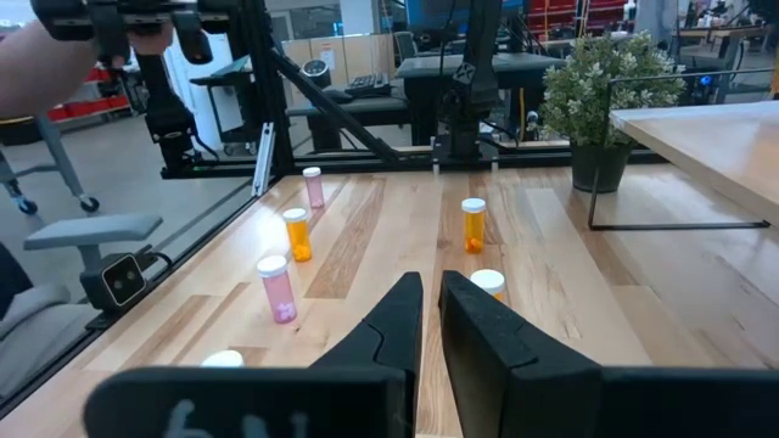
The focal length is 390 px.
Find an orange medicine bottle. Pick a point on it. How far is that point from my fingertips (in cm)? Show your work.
Where the fingertips would meet: at (434, 288), depth ~ 10.9 cm
Orange medicine bottle: at (296, 217), depth ~ 46.6 cm
Forward = object depth - fingertip depth = 46.6 - 10.9 = 35.7 cm
Right of the fingertips ~ -12.9 cm
Down from the fingertips ~ -2.3 cm
Straight-line distance = sqrt(forward**2 + right**2 + down**2) = sqrt(35.7**2 + (-12.9)**2 + (-2.3)**2) = 38.0 cm
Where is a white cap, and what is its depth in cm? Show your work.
Position in the image: (493, 278)
Edge pixels: (476, 271), (502, 287)
Apparent size = sqrt((502 - 476)**2 + (287 - 271)**2) = 31 px
Real size ~ 2.5 cm
Depth = focal length * real size / apparent size = 390 * 2.5 / 31 = 31.5 cm
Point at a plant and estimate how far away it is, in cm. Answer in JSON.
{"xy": [604, 60], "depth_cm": 51.4}
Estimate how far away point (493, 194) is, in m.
0.63
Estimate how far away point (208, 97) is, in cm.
406.9
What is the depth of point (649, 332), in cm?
33.1
